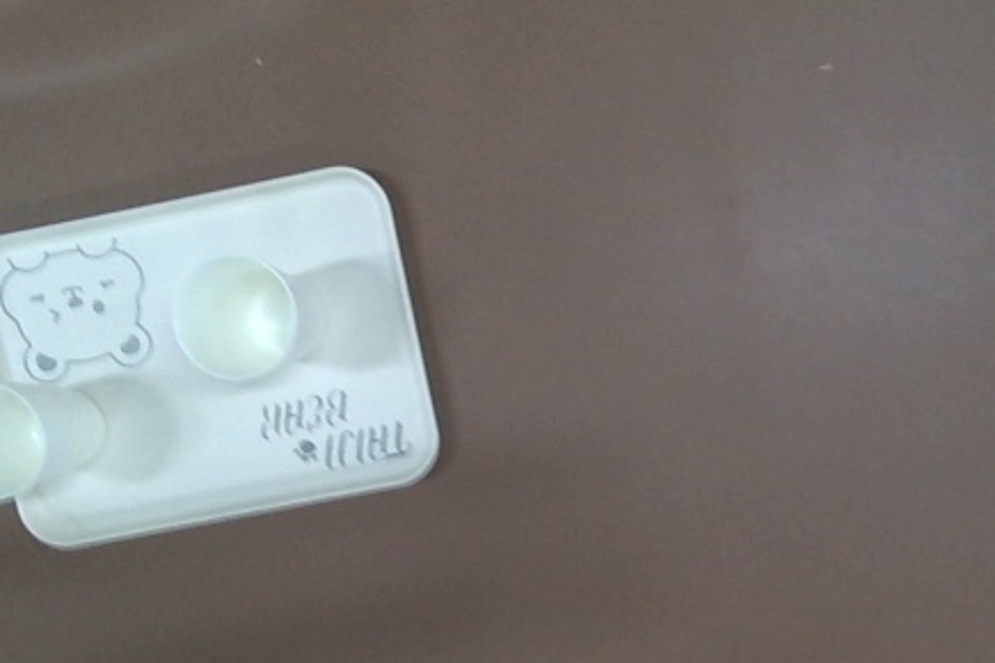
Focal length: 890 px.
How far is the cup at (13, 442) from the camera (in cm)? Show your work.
True span ≈ 7.1 cm
Edges: (13, 385), (13, 497)
Span in pixels = 497 - 385 = 112 px
Distance from the camera = focal length × true span / span in pixels = 890 × 7.1 / 112 = 56.4 cm
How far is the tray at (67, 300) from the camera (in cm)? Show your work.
True span ≈ 22.4 cm
Edges: (167, 203), (230, 517)
Span in pixels = √((230 - 167)² + (517 - 203)²) = 320 px
Distance from the camera = focal length × true span / span in pixels = 890 × 22.4 / 320 = 62.3 cm
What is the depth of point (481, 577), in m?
0.633
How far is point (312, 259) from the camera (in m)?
0.612
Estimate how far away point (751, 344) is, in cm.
60.9
